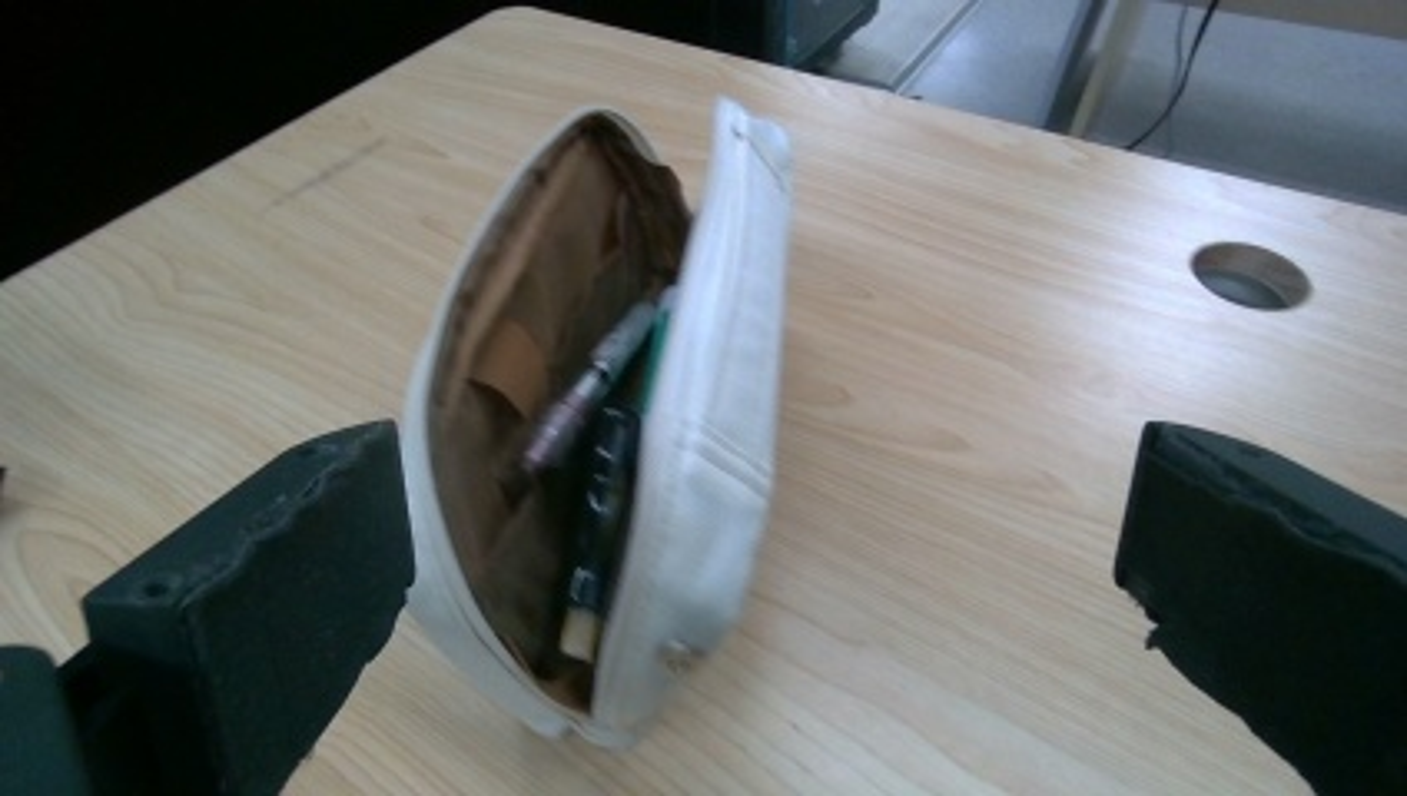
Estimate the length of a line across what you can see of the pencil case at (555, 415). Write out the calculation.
Real size ≈ 8.7 cm
Endpoints: (407, 405), (774, 430)
Apparent size = √((774 - 407)² + (430 - 405)²) = 368 px
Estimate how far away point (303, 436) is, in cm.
30.4
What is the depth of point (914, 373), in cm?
30.9
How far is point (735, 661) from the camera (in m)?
0.23
